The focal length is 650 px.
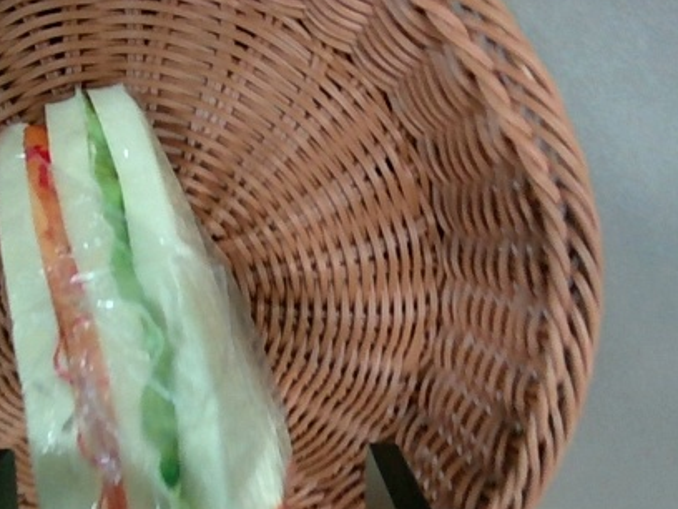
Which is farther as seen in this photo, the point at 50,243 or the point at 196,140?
the point at 196,140

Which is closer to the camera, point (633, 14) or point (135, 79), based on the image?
point (135, 79)

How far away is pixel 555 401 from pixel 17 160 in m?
0.175

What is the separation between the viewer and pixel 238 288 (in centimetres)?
22.3

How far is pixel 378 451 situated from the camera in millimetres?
146

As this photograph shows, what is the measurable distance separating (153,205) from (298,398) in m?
0.105

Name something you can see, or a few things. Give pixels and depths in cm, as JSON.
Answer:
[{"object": "sandwich", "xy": [123, 400], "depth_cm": 15.0}]

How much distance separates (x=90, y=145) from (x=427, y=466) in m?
0.160

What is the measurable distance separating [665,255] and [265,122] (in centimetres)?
16.0

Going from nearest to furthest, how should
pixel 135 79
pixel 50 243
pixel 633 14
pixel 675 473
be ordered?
pixel 50 243
pixel 135 79
pixel 633 14
pixel 675 473

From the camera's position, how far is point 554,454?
20.9cm

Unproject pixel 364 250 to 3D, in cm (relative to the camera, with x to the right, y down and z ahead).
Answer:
(0.9, -0.2, 22.6)

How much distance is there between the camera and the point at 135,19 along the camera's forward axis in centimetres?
19.7

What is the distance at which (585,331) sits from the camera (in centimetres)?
19.4

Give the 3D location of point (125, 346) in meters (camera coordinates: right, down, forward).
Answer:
(-0.053, 0.023, 0.155)

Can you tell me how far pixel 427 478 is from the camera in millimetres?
236

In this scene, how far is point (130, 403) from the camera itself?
15.0cm

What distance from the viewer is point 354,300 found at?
0.232 metres
